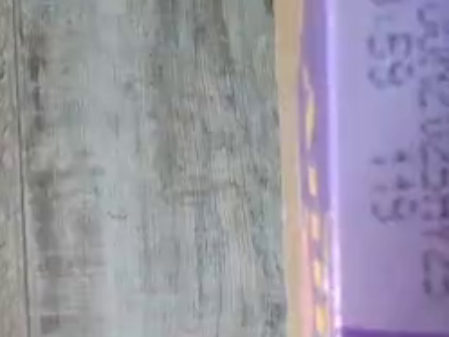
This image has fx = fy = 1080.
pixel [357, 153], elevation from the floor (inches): 10.8
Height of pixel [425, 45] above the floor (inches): 10.9
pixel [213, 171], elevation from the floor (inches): 0.0
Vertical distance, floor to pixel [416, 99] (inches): 10.8
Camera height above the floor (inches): 14.7
